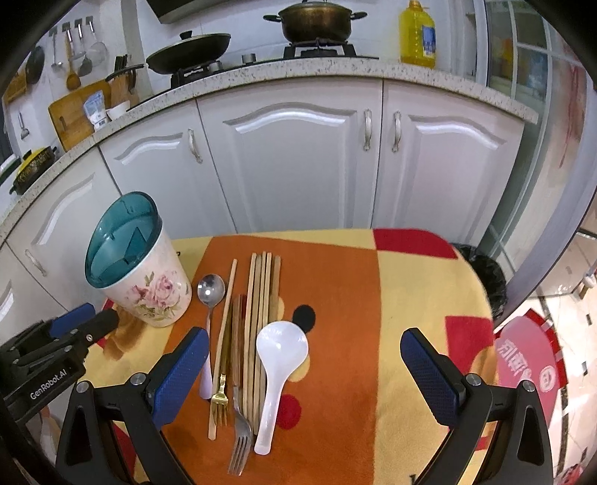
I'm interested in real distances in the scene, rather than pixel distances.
> distance from the spot at x=393, y=253 to the spot at x=112, y=271?
Just about 0.365 m.
> Are the camera and the spot at x=181, y=382 separated by more than 0.03 m? (Y/N)
Y
> Are the camera and the spot at x=244, y=392 separated by more than 0.4 m? (Y/N)
N
> In this photo, does the spot at x=467, y=220 lie less than 1.4 m from the point the shot was taken from? (Y/N)
Y
